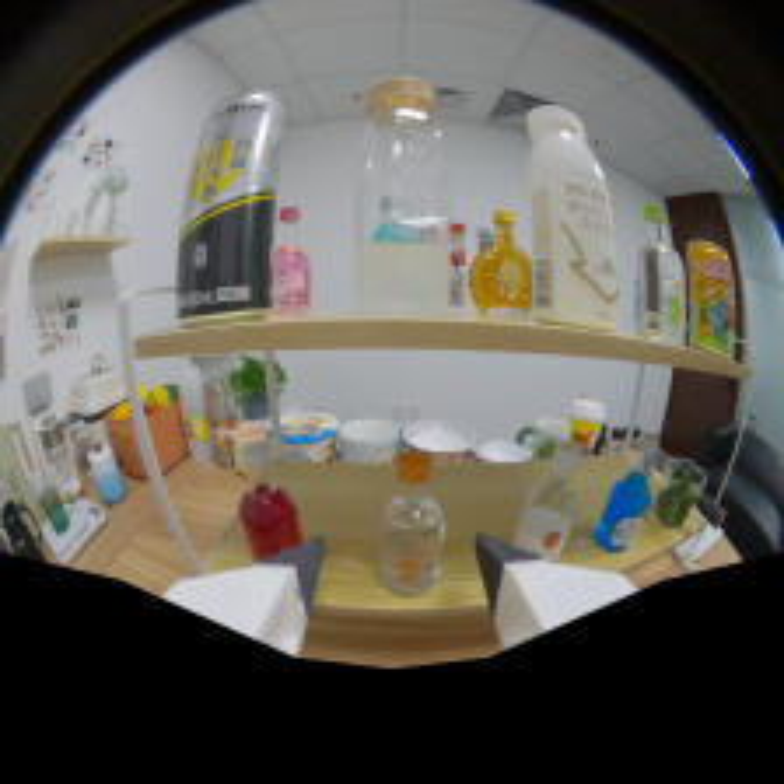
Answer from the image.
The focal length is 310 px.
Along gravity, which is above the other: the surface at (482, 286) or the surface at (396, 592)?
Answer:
The surface at (482, 286).
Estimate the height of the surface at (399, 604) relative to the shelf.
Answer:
0.0 cm.
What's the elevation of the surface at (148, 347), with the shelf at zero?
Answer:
16.4 cm.
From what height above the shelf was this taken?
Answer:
17.5 cm.
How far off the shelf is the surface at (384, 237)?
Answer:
20.6 cm.
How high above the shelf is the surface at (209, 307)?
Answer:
17.9 cm.
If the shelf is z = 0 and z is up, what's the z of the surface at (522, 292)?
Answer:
19.3 cm.
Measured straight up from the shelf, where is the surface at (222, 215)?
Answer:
22.4 cm.
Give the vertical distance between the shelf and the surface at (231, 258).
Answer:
20.2 cm.
